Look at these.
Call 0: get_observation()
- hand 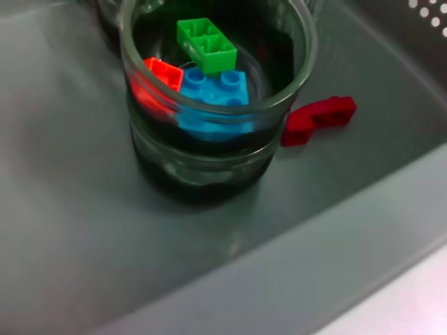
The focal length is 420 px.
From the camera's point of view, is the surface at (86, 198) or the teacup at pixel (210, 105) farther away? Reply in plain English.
I'd go with the surface at (86, 198).
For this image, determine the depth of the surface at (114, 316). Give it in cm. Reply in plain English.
Around 19.2 cm.
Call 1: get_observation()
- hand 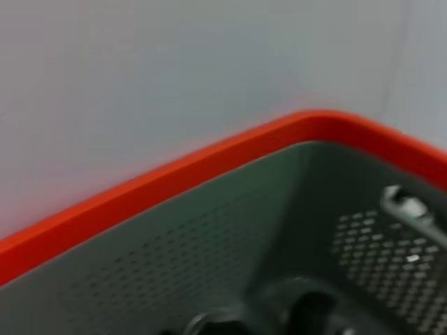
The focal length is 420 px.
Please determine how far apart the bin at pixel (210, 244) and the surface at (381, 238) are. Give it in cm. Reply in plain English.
Straight line: 14.2 cm.
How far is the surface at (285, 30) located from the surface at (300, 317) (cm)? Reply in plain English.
21.1 cm
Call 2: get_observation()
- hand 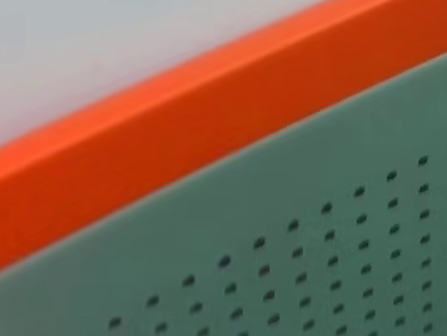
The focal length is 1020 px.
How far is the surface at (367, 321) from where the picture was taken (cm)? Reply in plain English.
Roughly 29.4 cm from the viewpoint.
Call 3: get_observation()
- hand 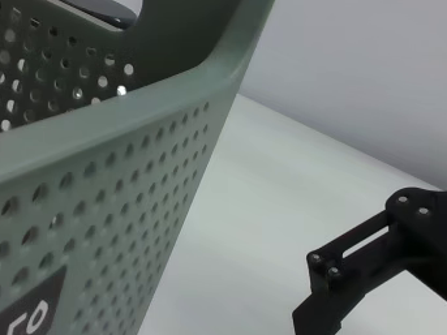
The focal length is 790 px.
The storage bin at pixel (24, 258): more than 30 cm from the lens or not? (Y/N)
N
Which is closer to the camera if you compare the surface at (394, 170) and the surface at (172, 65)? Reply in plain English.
The surface at (172, 65) is closer.
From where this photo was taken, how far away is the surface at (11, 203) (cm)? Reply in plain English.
Estimated at 14.7 cm.
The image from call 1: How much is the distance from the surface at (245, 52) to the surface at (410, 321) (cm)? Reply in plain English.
approx 26.6 cm
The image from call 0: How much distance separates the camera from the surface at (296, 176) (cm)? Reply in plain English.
The depth is 24.2 cm.
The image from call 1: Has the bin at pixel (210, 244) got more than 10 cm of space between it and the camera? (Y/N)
Y
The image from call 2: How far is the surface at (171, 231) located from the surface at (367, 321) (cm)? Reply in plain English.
Somewhere around 8.4 cm.
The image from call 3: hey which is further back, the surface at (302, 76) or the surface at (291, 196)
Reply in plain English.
The surface at (302, 76) is further away.
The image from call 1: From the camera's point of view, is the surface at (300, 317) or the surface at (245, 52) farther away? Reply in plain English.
The surface at (300, 317) is more distant.
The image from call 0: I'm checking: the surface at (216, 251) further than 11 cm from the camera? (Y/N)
Y
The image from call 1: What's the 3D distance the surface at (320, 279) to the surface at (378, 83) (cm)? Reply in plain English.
Roughly 19.8 cm.
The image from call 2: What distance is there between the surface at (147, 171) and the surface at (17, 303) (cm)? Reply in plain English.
The distance is about 4.0 cm.
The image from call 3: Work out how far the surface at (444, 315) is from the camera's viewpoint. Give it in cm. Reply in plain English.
About 52.0 cm.
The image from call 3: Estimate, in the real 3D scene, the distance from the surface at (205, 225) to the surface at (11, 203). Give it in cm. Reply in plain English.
My estimate is 37.3 cm.
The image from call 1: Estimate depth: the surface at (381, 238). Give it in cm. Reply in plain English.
35.4 cm from the camera.
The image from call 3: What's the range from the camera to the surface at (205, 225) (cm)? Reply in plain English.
Close to 51.8 cm.
